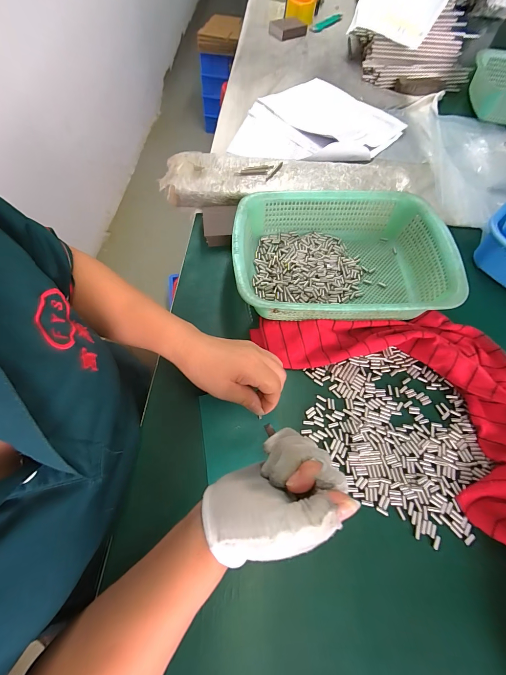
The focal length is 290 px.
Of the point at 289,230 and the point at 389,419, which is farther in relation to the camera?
the point at 289,230

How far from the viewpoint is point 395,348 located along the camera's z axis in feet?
1.37

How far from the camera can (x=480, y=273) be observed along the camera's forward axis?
1.647ft

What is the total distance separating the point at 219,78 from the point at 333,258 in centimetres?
176.4

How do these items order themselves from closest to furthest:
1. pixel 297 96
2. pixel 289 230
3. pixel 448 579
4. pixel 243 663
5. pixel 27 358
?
pixel 27 358
pixel 243 663
pixel 448 579
pixel 289 230
pixel 297 96

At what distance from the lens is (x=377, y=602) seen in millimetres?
297

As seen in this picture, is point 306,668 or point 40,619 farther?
point 306,668

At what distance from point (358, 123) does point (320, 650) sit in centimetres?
90.1

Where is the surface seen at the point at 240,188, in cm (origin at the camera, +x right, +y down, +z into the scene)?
(-2.3, -26.4, 50.6)

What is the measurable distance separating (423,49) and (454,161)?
413 millimetres

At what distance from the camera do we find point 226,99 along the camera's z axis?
2.347ft

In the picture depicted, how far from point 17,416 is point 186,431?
217 millimetres

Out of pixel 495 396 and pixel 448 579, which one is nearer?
pixel 448 579

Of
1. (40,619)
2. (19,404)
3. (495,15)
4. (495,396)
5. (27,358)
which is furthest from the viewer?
(495,15)

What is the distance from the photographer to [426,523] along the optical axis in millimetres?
323

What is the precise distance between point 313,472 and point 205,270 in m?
0.34

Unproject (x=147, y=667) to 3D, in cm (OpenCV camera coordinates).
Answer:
(-7.4, 23.2, 20.8)

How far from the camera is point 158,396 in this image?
1.204 ft

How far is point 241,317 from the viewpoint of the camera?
43.5 centimetres

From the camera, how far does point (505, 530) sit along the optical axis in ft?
1.02

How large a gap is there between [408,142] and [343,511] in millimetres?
789

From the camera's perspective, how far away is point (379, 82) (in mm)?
760

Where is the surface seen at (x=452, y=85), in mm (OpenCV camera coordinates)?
(524, -662, 753)
